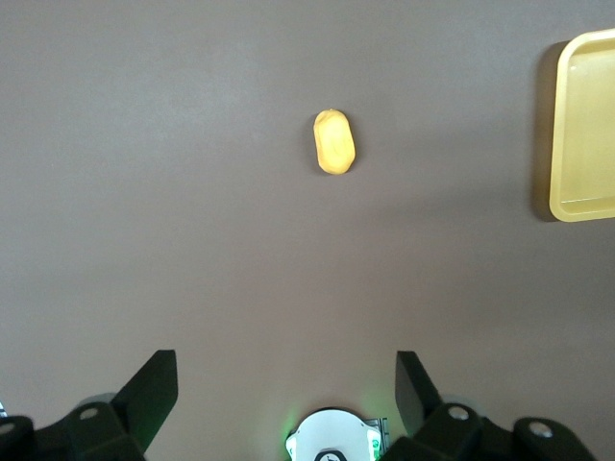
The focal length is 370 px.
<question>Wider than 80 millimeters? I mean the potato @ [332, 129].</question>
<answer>no</answer>
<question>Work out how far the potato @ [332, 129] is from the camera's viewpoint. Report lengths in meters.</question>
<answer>0.497 meters</answer>
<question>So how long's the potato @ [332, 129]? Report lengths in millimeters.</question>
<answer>89 millimeters</answer>
